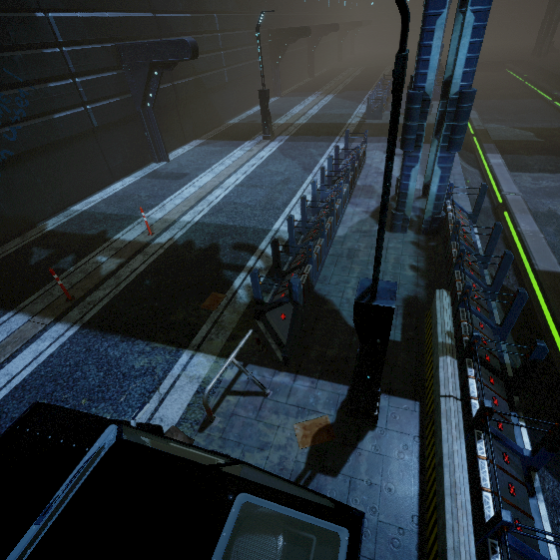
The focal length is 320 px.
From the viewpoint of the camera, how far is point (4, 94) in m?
10.6

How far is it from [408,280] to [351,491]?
4972 millimetres

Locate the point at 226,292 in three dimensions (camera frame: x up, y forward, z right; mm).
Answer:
(-330, 8002, -1322)

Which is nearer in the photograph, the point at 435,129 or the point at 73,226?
the point at 435,129

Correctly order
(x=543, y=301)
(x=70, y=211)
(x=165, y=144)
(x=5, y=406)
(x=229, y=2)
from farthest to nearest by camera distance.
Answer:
(x=229, y=2) > (x=165, y=144) > (x=70, y=211) > (x=543, y=301) > (x=5, y=406)

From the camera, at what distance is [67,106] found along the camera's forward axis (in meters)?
12.4

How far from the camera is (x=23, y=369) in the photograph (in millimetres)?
6691

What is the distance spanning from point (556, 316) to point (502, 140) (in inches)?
650

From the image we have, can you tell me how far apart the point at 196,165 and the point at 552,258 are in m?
14.8

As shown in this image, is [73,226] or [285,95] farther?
[285,95]

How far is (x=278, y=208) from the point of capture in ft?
37.7

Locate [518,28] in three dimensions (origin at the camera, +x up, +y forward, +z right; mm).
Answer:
(45682, 56618, 43443)

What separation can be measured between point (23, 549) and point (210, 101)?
2315 cm

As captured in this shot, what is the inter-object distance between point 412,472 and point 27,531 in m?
4.38

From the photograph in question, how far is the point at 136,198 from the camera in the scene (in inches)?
526

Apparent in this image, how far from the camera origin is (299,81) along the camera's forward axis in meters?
37.0

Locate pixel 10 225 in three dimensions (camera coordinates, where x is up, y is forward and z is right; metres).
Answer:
(1.86, 11.36, -9.16)

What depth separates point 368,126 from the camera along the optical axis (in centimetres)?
1925

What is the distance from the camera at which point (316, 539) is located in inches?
98.2

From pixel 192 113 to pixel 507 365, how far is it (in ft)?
67.0

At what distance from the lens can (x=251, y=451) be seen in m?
4.91

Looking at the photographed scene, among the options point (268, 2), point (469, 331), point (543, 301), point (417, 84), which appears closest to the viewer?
point (469, 331)

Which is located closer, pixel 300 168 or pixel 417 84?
pixel 417 84
